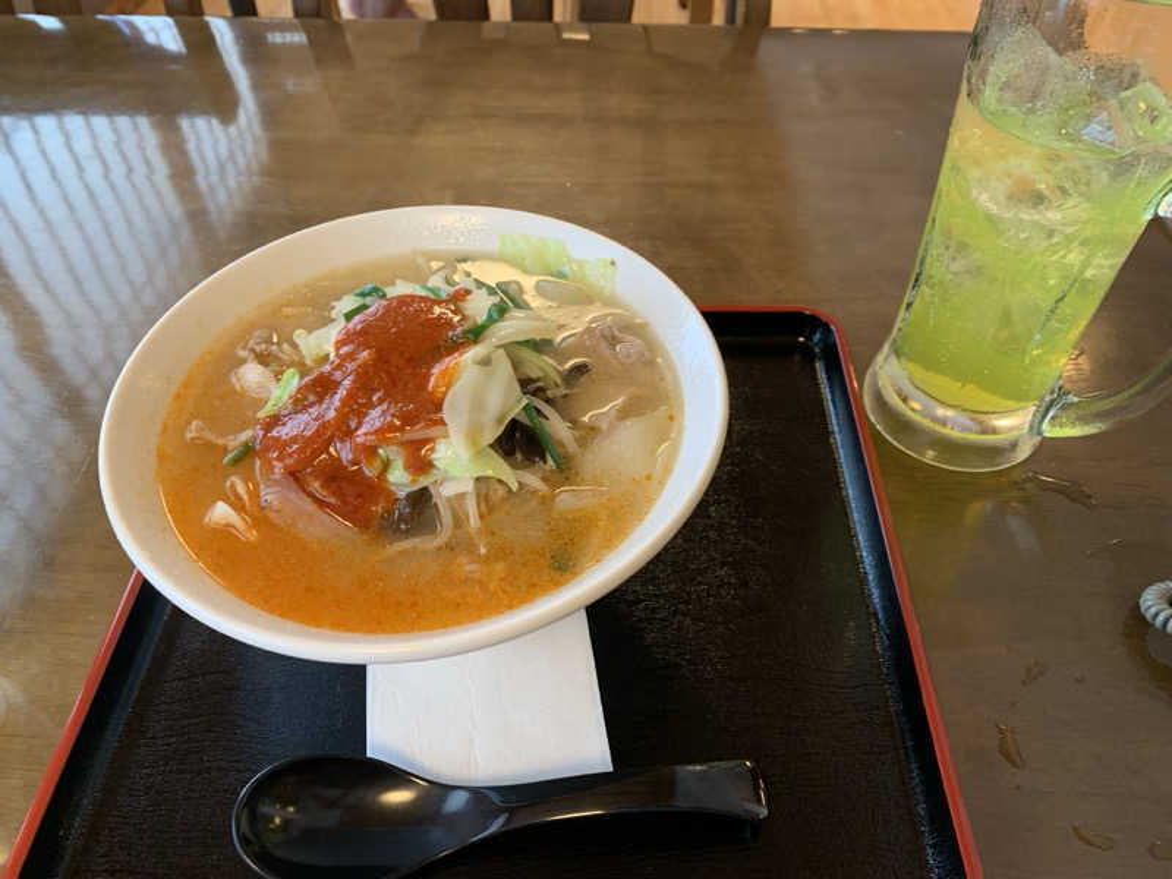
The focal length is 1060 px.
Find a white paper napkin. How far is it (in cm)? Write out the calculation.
Position in the image: (492, 711)
Endpoints: (366, 725), (598, 699)
Span in the image = sqrt((598 - 366)^2 + (725 - 699)^2) = 233 px
True span ≈ 7.8 cm
Distance = focal length * true span / span in the image = 1060 * 7.8 / 233 = 35.5 cm
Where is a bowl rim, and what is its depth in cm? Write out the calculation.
Position in the image: (441, 636)
Endpoints: (125, 544), (727, 421)
Span in the image = sqrt((727 - 125)^2 + (544 - 421)^2) = 614 px
True span ≈ 18.7 cm
Distance = focal length * true span / span in the image = 1060 * 18.7 / 614 = 32.3 cm
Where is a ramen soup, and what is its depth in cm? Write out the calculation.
Position in the image: (421, 438)
Endpoints: (166, 500), (671, 377)
Span in the image = sqrt((671 - 166)^2 + (500 - 377)^2) = 520 px
True span ≈ 19.2 cm
Distance = focal length * true span / span in the image = 1060 * 19.2 / 520 = 39.1 cm
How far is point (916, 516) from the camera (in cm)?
43.1
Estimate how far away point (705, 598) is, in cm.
40.2
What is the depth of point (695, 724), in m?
0.367
